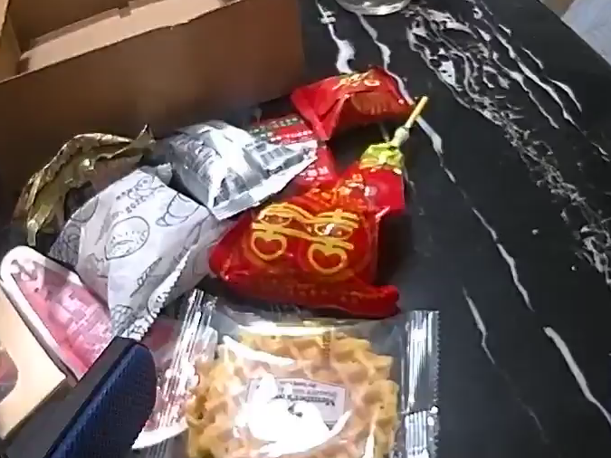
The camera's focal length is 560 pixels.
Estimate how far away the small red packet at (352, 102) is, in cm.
37.2
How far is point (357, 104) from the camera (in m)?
0.357
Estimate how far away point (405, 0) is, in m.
0.483
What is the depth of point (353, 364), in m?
0.229
